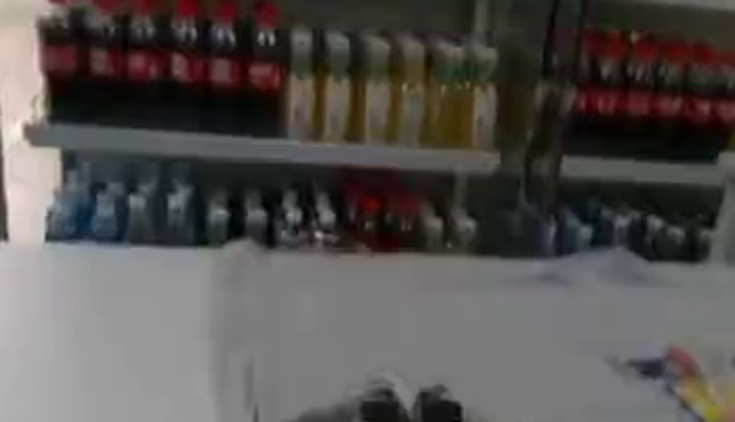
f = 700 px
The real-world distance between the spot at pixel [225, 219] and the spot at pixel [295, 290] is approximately 0.866 metres.
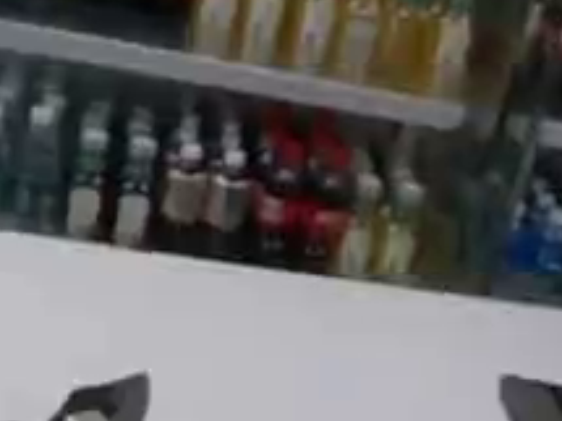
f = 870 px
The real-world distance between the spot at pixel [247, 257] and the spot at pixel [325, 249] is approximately 0.128 metres.
